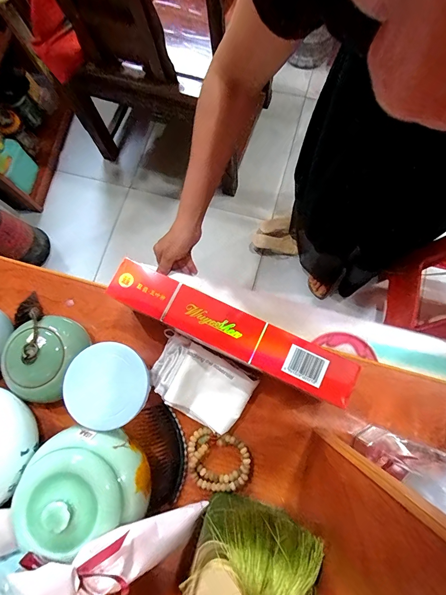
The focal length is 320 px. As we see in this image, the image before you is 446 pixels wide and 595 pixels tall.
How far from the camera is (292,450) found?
39.4 cm

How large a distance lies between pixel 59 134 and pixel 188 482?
4.468 feet

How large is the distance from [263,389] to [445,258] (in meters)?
0.669

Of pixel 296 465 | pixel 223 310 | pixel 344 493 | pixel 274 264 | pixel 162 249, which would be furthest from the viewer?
pixel 274 264

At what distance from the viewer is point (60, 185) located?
124.0 centimetres

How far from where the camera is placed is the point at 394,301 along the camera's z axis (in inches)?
38.95

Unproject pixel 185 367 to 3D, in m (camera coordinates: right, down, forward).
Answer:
(-0.045, 0.084, 0.386)

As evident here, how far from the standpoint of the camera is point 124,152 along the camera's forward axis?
1.260 metres

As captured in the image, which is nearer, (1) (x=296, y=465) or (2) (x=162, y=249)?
(1) (x=296, y=465)

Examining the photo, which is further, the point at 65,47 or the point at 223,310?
the point at 65,47

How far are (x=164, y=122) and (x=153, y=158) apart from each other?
15.4 cm

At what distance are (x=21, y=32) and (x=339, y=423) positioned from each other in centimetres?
157.2

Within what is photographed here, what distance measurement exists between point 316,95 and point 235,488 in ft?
4.235

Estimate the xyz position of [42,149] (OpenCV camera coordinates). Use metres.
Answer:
(-0.672, -0.554, 1.196)

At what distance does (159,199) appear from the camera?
125.5 cm

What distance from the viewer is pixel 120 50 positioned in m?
0.801

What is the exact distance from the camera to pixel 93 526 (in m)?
0.301

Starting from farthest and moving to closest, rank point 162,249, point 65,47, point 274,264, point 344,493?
point 274,264, point 65,47, point 162,249, point 344,493

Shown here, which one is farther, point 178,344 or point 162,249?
point 162,249

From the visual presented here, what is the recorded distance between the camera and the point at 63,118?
4.086 ft

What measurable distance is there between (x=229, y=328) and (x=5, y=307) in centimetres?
33.0

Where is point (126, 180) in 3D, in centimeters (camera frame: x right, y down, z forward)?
(-37.7, -45.9, 125.1)

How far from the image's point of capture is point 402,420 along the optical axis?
0.396 metres
